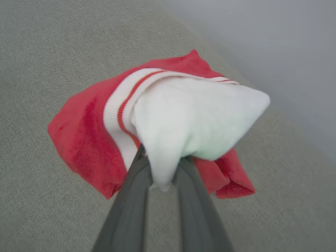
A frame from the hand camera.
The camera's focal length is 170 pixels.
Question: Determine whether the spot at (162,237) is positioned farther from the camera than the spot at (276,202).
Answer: no

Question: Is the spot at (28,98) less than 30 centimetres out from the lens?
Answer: yes

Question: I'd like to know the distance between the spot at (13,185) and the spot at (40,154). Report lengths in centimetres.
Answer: approx. 4.5 centimetres

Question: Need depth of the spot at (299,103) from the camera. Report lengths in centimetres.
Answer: approx. 42.5 centimetres

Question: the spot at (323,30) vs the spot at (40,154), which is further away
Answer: the spot at (323,30)

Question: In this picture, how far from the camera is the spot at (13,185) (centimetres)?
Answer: approx. 18.7 centimetres

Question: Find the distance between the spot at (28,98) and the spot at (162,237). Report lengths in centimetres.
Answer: approx. 25.0 centimetres

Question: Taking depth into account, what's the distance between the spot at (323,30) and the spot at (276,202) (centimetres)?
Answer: approx. 32.6 centimetres

